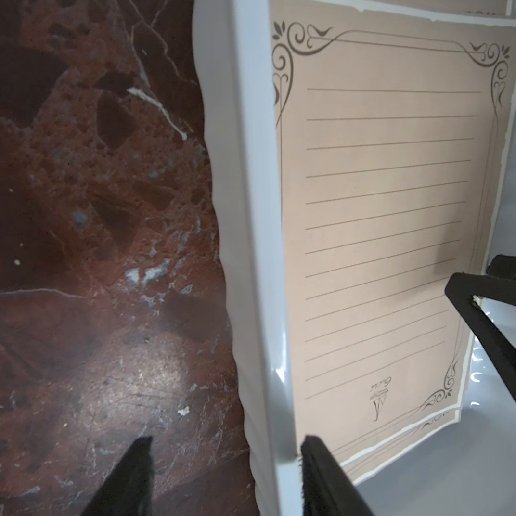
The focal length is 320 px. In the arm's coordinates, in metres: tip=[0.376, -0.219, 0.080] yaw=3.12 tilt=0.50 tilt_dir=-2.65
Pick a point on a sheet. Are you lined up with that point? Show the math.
Sheet: pixel (398, 82)
Spot straight below the gripper: (167, 352)
Offset right in the image ≈ 0.122 m
Offset up in the image ≈ 0.121 m
Image right, in the arm's axes = (cos(yaw), sin(yaw)) = (cos(3.12), sin(3.12)) = (-1.000, 0.022)
Image up, in the arm's axes = (-sin(yaw), cos(yaw)) = (-0.022, -1.000)
Move = offset right * image right + offset up * image up = 0.122 * (-1.000, 0.022) + 0.121 * (-0.022, -1.000) = (-0.125, -0.118) m
Target = tip + move = (0.376, -0.219) + (-0.125, -0.118) = (0.251, -0.337) m
Distance to move = sqrt((-0.125)^2 + (-0.118)^2) = 0.172 m
Lined up (within 0.02 m)? 0.172 >= 0.02, so no
